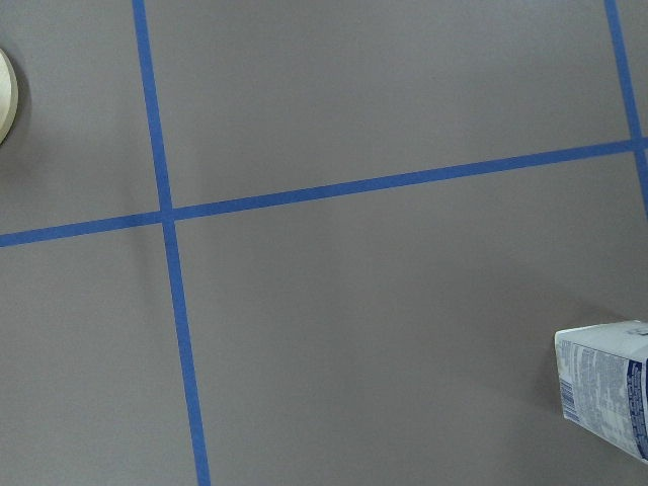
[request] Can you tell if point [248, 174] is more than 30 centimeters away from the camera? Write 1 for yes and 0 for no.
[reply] 1
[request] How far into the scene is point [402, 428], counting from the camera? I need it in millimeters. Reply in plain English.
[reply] From the lens, point [402, 428] is about 384 millimeters away.
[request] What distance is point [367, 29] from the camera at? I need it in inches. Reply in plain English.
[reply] Point [367, 29] lies at roughly 15.8 inches from the camera.
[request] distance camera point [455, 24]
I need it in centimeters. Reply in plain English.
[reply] Relative to the camera, point [455, 24] sits at a depth of 40.2 centimeters.
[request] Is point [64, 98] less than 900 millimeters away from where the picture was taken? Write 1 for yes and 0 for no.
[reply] 1
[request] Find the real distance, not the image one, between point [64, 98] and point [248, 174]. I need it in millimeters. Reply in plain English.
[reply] The distance from point [64, 98] to point [248, 174] is 167 millimeters.
